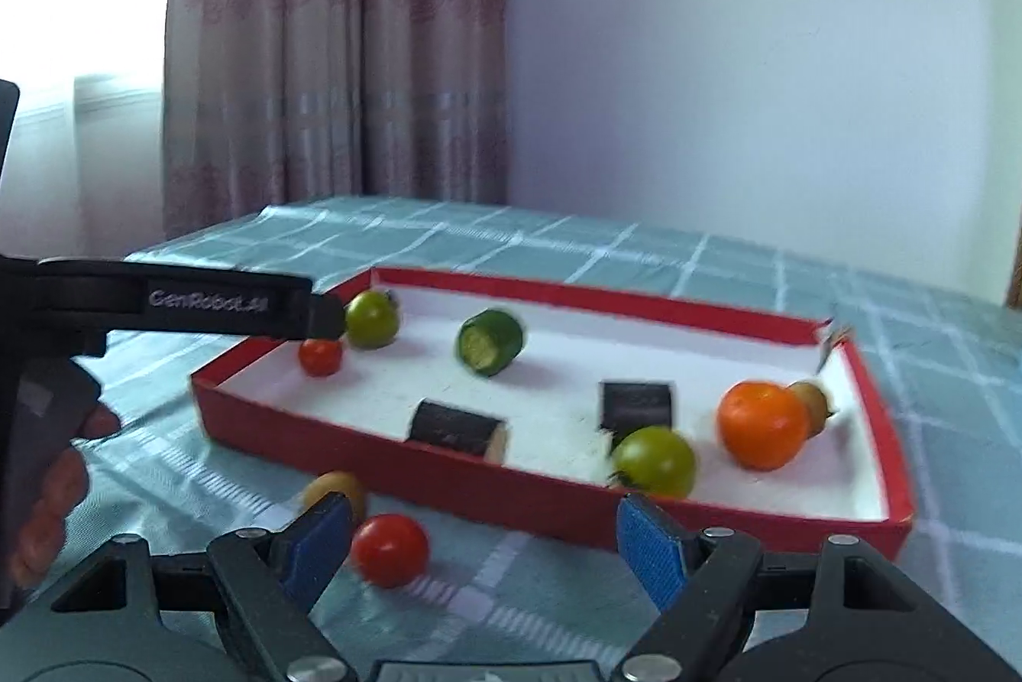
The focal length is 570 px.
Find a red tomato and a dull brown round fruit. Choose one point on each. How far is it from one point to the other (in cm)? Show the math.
Red tomato: pixel (391, 551), depth: about 18.0 cm
Dull brown round fruit: pixel (811, 396), depth: about 25.2 cm
Difference across the image: about 19.9 cm
Depth difference = 25.2 - 18.0 = 7.2 cm
Total distance = sqrt(difference across the image^2 + depth difference^2) = sqrt(19.9^2 + 7.2^2) = 21.2 cm
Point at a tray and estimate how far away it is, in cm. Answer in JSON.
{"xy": [260, 406], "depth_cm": 23.2}
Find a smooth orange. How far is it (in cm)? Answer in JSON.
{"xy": [760, 417], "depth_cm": 23.3}
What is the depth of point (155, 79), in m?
0.773
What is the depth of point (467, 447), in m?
0.210
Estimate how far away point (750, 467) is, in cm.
24.3
